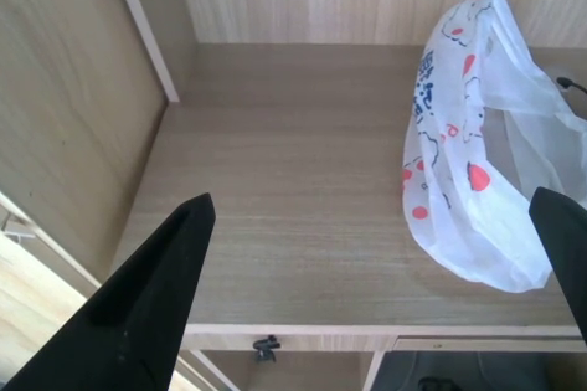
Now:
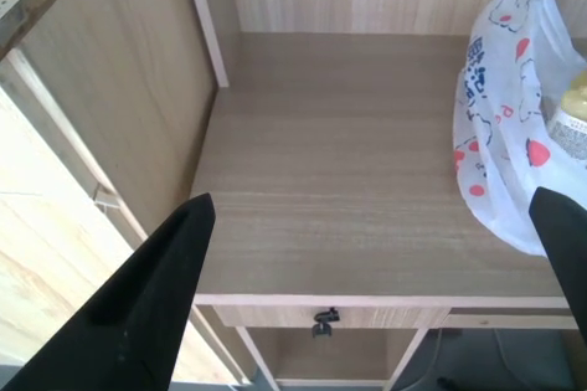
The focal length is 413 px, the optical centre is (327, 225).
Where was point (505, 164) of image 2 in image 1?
[450, 186]
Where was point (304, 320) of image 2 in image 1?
[249, 345]
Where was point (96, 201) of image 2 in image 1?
[6, 232]
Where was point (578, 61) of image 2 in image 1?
[537, 74]
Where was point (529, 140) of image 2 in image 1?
[469, 164]
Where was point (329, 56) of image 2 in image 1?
[286, 68]
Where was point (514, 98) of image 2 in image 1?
[459, 117]
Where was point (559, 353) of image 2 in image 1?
[536, 365]
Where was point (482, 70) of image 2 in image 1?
[430, 86]
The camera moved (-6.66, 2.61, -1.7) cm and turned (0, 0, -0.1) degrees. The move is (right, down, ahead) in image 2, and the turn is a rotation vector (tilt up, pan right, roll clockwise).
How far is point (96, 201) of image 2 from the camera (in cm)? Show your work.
Same point in image 1: (6, 232)
Lens distortion: small
Corrected for the turn = (6, 232) rotated by (0, 0, 0.1) degrees = (6, 231)
Disparity in x = 6 - 96 = -90 px
Pixels from centre = 6 - 327 = -321 px
Depth = (focal length × move right - pixels from centre × move ahead) / disparity = (413 × (-6.66) - (-321) × (-1.7)) / (-90) = (-2750.58 - 545.7) / (-90) = -3296.28 / (-90) = 36.6 cm
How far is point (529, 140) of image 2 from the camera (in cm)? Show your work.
Same point in image 1: (469, 164)
Lens distortion: small
Corrected for the turn = (469, 164) rotated by (0, 0, 0.1) degrees = (469, 164)
Disparity in x = 469 - 529 = -60 px
Pixels from centre = 469 - 327 = 142 px
Depth = (focal length × move right - pixels from centre × move ahead) / disparity = (413 × (-6.66) - 142 × (-1.7)) / (-60) = (-2750.58 - (-241.4)) / (-60) = -2509.18 / (-60) = 41.8 cm
